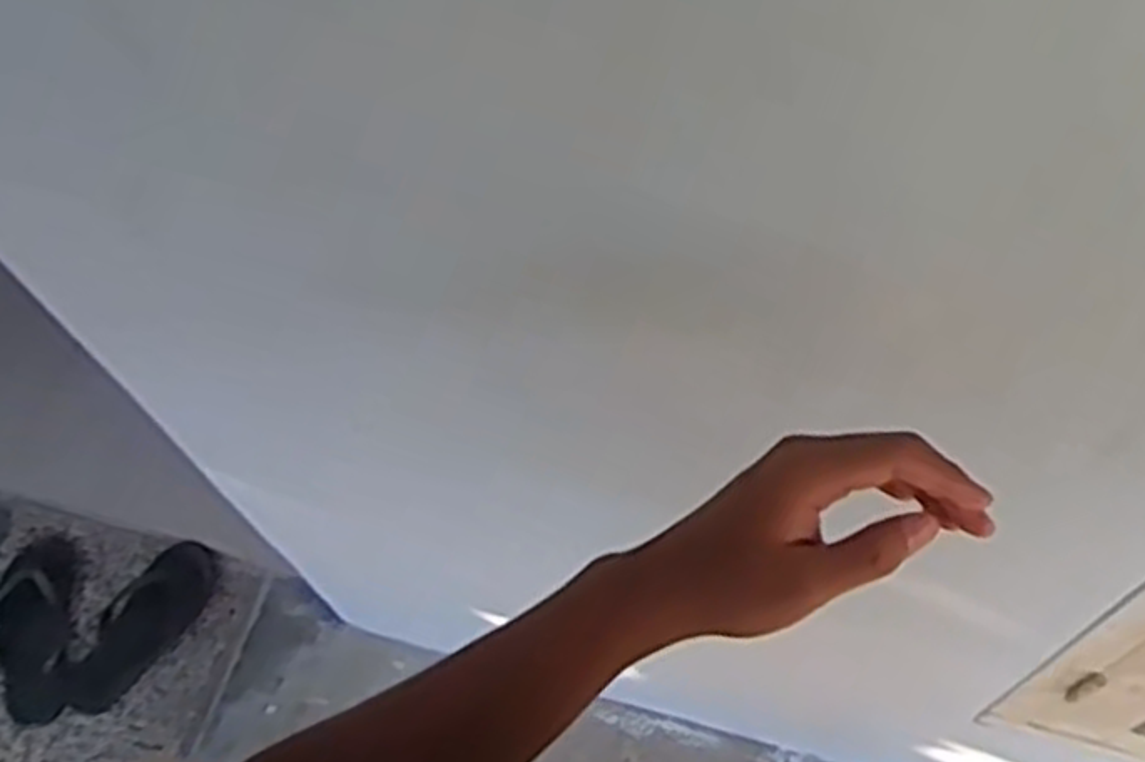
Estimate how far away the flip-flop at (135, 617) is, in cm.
167.3
